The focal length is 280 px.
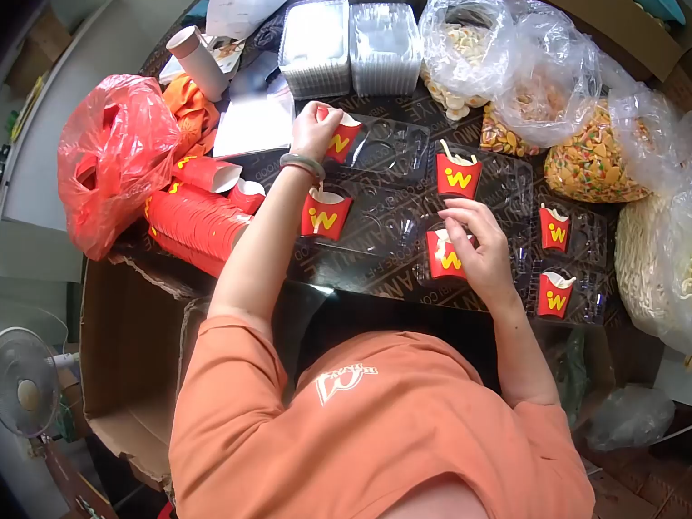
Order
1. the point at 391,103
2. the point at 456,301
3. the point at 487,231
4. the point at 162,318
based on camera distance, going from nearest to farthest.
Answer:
the point at 487,231
the point at 456,301
the point at 391,103
the point at 162,318

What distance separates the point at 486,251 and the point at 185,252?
48.6 cm

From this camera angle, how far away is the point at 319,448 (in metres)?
0.167

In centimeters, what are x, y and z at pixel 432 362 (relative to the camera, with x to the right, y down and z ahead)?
(11.6, 14.0, 34.5)

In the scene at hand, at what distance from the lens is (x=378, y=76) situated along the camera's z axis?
1.378ft

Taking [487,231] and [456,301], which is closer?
[487,231]

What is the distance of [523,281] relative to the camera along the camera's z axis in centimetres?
42.0

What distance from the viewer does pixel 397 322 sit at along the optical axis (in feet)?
2.438

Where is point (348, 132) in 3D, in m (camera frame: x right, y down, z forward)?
(0.001, -0.198, 0.405)

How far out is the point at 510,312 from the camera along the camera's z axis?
291 mm

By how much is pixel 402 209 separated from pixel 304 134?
19.8 cm

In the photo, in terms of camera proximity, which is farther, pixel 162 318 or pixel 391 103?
pixel 162 318

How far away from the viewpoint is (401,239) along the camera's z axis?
0.443 metres

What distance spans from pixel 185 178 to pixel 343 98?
1.124ft

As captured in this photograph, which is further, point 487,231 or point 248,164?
point 248,164

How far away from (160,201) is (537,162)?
74.5 centimetres

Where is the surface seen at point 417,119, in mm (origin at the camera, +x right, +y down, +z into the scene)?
(130, -271, 474)

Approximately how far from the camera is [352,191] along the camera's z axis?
46.6 cm

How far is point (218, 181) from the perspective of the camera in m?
0.453

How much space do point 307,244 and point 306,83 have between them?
305 millimetres

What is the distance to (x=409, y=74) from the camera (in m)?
0.409

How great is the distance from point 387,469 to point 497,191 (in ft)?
1.539

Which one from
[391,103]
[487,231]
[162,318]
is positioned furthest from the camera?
[162,318]
